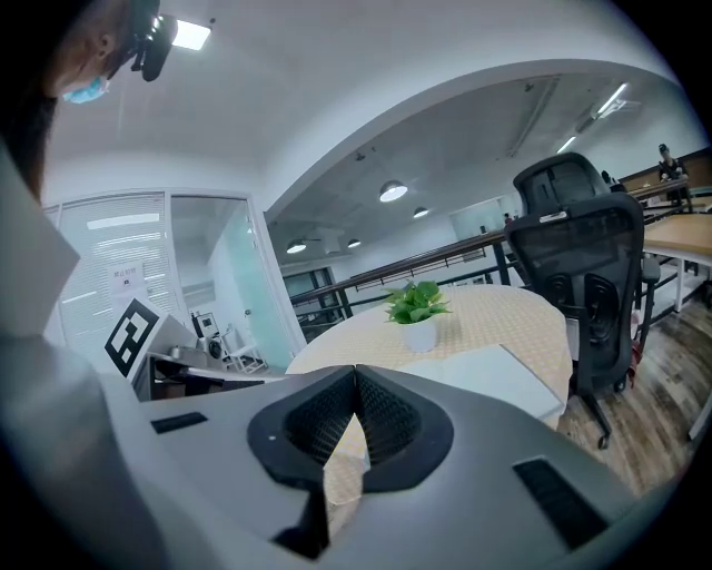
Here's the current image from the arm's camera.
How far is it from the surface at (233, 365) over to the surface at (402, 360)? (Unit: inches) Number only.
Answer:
157.9
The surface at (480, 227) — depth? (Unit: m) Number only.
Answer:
4.522
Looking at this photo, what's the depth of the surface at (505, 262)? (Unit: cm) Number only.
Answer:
86.3
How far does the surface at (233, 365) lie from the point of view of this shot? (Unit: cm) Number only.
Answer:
292.0
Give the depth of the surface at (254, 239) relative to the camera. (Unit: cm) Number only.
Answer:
180.9
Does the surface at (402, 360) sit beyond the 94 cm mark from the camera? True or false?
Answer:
False.
